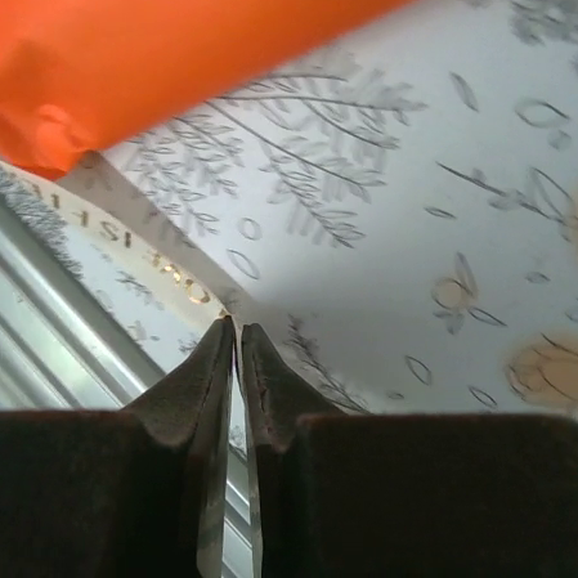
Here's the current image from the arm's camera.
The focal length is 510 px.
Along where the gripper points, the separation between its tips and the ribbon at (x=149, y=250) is 3 cm.
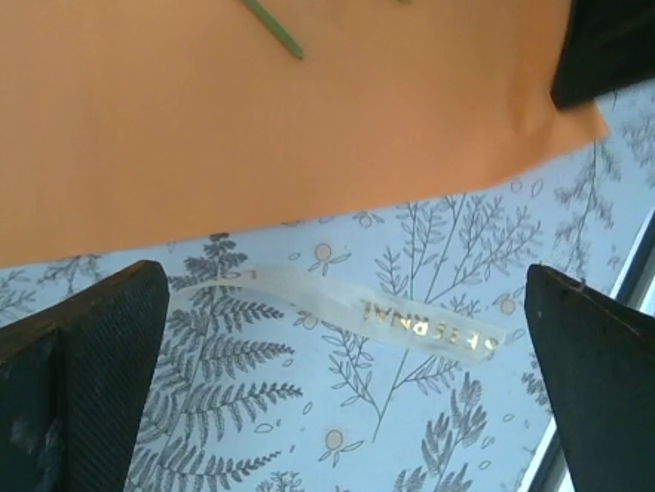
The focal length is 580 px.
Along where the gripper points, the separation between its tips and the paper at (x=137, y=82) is 16 cm.
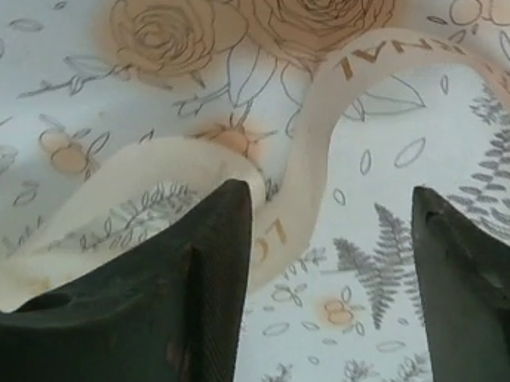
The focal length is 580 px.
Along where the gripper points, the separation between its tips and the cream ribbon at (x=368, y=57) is 3 cm.
